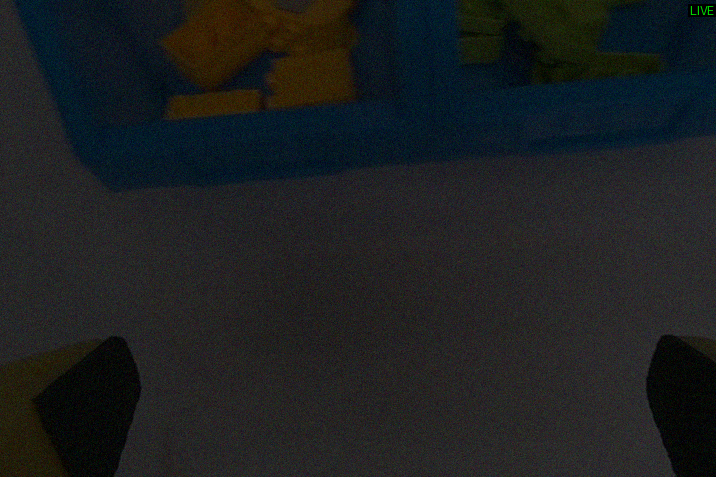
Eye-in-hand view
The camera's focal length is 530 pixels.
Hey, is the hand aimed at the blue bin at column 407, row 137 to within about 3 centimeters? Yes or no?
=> Yes.
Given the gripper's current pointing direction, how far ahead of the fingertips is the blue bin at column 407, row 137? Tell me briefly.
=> Roughly 14.0 centimeters ahead of the tips.
